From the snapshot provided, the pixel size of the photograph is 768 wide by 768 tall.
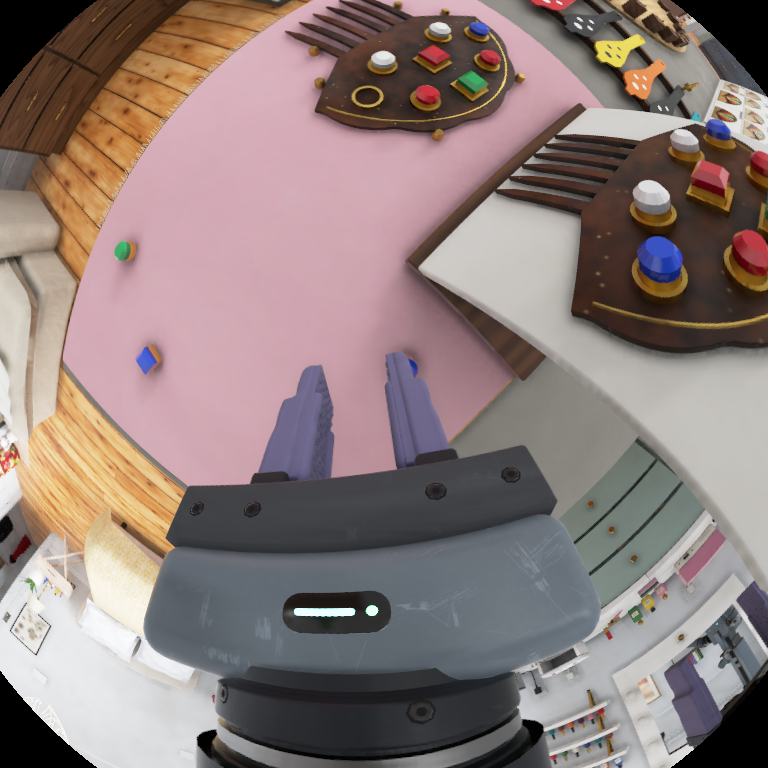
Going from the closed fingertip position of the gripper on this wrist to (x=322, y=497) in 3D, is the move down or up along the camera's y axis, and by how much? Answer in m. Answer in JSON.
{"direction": "down", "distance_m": 0.027}

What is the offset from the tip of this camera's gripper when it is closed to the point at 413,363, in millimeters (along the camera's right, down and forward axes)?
(34, -13, 41)

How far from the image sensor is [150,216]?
15.0cm

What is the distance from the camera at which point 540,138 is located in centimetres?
13.6

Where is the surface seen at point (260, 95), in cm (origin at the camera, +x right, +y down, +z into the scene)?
(-9.4, -21.9, 12.5)

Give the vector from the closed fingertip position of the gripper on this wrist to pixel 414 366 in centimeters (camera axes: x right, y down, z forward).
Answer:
(3.4, -1.1, 4.0)

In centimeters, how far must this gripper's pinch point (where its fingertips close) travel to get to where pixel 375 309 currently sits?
6.4

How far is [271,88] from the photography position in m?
0.124

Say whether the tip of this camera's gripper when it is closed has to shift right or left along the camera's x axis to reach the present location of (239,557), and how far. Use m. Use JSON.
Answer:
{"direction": "left", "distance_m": 0.017}

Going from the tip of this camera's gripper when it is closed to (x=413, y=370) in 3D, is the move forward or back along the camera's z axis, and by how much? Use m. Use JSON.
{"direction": "forward", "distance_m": 0.040}

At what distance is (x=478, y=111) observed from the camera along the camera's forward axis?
0.137 meters

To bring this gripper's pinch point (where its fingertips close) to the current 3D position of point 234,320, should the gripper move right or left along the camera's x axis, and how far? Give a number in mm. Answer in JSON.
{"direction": "left", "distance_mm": 95}

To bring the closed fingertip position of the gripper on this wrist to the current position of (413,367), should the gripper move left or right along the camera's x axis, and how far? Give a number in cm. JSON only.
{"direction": "right", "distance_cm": 3.4}

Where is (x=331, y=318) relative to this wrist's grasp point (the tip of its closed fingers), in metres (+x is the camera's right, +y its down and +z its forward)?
(-0.022, -0.044, 0.040)

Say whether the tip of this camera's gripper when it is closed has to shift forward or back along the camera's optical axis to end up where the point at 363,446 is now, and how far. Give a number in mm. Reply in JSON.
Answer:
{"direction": "forward", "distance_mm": 77}

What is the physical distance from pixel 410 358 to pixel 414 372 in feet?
0.034

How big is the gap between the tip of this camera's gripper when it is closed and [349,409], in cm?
6.9

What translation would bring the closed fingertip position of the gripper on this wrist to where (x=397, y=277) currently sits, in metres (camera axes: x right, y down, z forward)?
(0.023, -0.071, 0.033)
